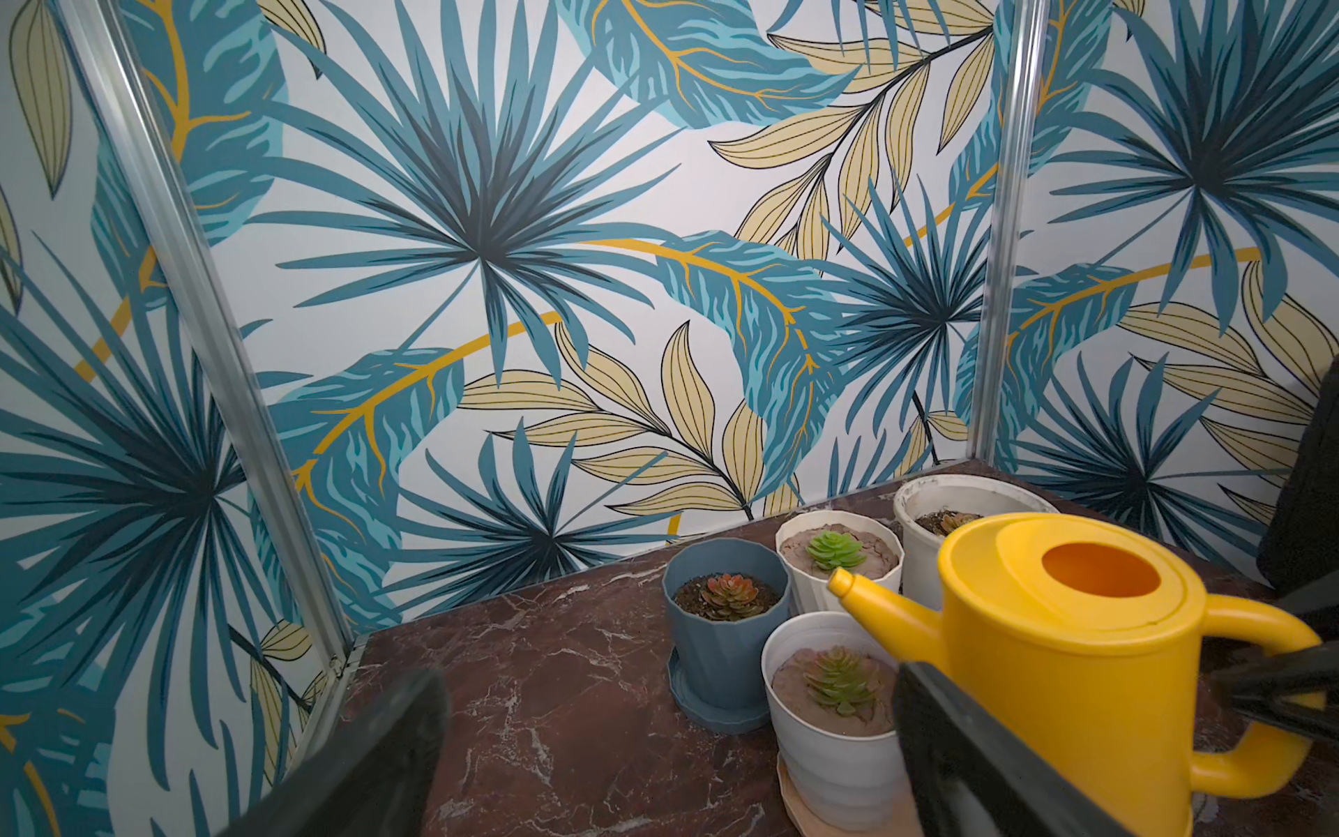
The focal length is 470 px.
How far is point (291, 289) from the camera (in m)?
0.561
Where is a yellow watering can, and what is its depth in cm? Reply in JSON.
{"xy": [1076, 617], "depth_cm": 19.1}
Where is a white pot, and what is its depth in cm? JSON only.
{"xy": [811, 588], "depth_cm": 48.9}
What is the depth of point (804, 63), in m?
0.694
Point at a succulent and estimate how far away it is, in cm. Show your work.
Position in the image: (834, 550)
Edges: (808, 553), (860, 546)
Size in the image = sqrt((860 - 808)^2 + (553 - 546)^2) = 52 px
Real size: about 6.2 cm
Depth = focal length * real size / size in the image = 470 * 6.2 / 52 = 56.0 cm
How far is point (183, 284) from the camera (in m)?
0.502
